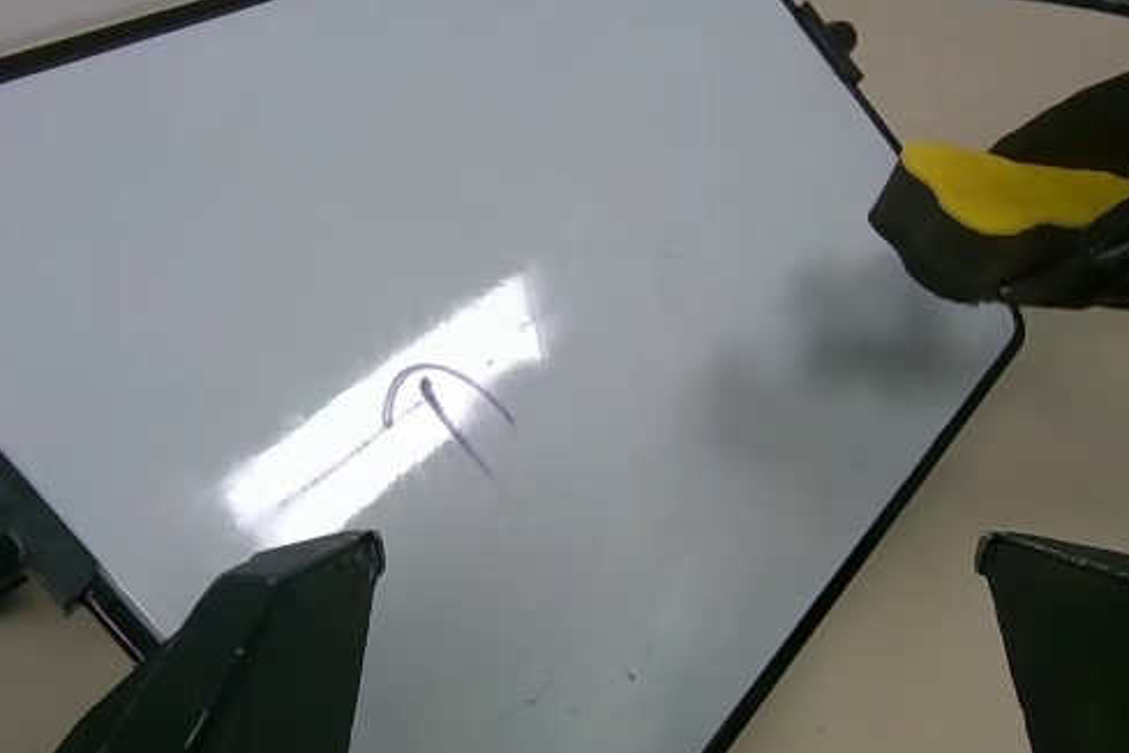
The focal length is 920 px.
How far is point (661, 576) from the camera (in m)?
0.209
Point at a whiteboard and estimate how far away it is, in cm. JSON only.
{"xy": [467, 250], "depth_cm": 21.0}
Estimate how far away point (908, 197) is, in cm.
19.1
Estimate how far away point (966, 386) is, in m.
0.292
